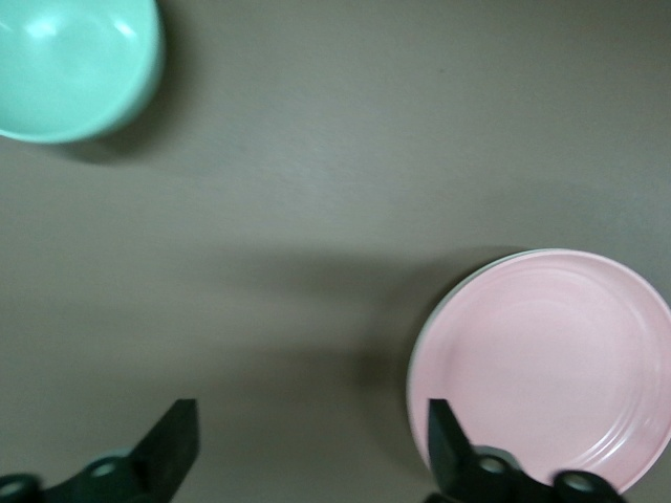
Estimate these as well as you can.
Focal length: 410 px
Prompt: sideways offset the pink plate at (545, 367) vs gripper
(A) left: 16.6 centimetres (B) right: 16.6 centimetres
Response: B

Prompt: sideways offset the mint green bowl at (68, 63) vs gripper
(A) right: 17.0 centimetres (B) left: 17.0 centimetres
Response: B

Prompt: How far forward until the jaws are level with the mint green bowl at (68, 63)?
(A) 2.8 centimetres (B) 12.0 centimetres (C) 7.4 centimetres (D) 4.6 centimetres
Response: B

Prompt: Along the gripper's pointing direction, how far is the fingertip plane from the pink plate at (545, 367)?
(A) 29.6 centimetres (B) 6.4 centimetres (C) 3.0 centimetres (D) 13.8 centimetres
Response: D

